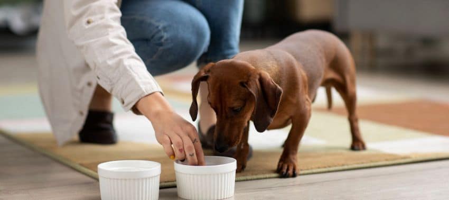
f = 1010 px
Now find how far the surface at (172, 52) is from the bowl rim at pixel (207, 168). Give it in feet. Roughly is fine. A straight line from the bowl rim at pixel (207, 168) to the surface at (172, 52) would be 2 ft long.
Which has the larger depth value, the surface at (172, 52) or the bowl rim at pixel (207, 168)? When the surface at (172, 52) and the bowl rim at pixel (207, 168) are compared by camera distance, the farther is the surface at (172, 52).
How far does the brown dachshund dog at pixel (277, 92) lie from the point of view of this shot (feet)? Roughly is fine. In camera coordinates, the brown dachshund dog at pixel (277, 92) has a depth of 6 ft.
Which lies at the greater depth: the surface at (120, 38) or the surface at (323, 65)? Between the surface at (120, 38) and the surface at (323, 65), the greater distance from the camera belongs to the surface at (323, 65).
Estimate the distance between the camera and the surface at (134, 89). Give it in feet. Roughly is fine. From the viewpoint of this photo, the surface at (134, 89) is 6 ft away.
